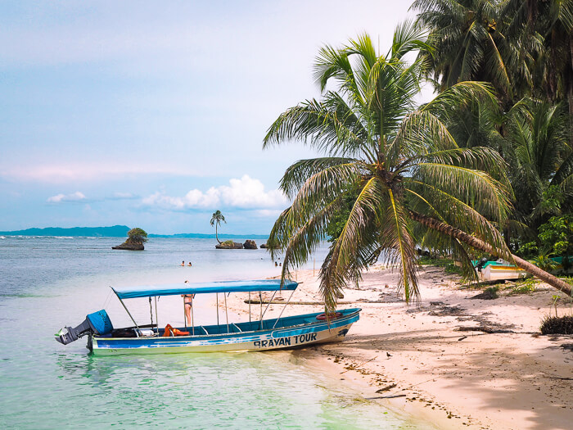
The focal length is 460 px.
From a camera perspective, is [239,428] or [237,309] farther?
[237,309]

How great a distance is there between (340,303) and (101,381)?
10.1m

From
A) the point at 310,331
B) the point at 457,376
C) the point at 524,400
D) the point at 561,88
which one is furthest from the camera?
the point at 561,88

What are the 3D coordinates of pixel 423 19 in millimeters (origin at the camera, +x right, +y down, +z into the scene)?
(8002, -11418, 26641)

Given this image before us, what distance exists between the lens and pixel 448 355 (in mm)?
11164

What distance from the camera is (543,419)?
7074 mm

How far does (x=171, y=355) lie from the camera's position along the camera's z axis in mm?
13250

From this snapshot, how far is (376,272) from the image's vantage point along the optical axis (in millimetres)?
34531

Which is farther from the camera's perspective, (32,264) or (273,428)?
(32,264)

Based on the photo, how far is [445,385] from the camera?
363 inches

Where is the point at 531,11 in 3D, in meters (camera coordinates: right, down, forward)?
(8.35, -6.95, 15.55)

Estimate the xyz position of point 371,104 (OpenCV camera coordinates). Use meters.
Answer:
(2.15, -2.80, 11.58)

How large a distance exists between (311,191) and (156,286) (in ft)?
19.1

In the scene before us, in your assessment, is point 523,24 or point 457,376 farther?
point 523,24

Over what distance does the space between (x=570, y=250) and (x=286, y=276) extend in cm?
1272

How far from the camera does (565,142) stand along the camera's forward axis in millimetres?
22125

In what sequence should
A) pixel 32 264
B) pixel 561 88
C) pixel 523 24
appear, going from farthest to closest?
pixel 32 264 → pixel 561 88 → pixel 523 24

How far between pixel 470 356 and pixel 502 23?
17.6 metres

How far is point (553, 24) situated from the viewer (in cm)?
1538

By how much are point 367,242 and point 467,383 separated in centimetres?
443

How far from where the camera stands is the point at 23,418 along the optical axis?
9.36m

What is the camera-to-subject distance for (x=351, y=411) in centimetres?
867

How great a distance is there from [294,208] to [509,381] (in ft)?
18.9
